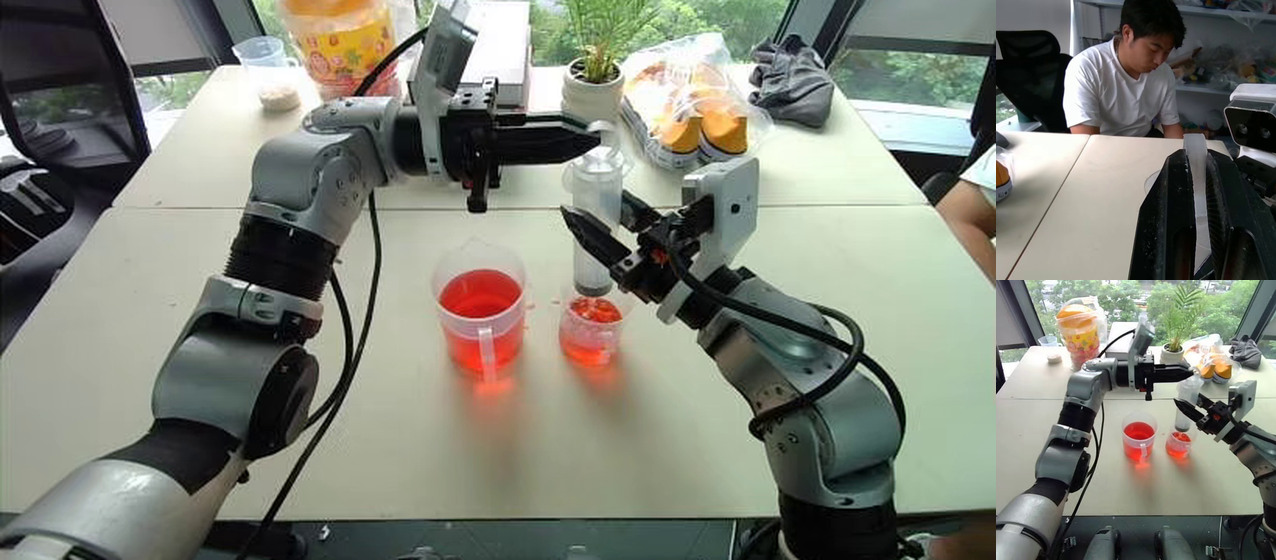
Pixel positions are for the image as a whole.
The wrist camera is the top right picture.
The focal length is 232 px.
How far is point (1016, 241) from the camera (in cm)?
32.4
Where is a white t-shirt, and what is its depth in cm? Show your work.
Location: (1123, 87)
Edge pixels: (1065, 86), (1174, 90)
Span in the image = sqrt((1174 - 1065)**2 + (90 - 86)**2) = 109 px
Actual span ~ 44.1 cm
Depth = focal length * actual span / span in the image = 232 * 44.1 / 109 = 93.9 cm
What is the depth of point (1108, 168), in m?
0.512
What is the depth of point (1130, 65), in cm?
83.5
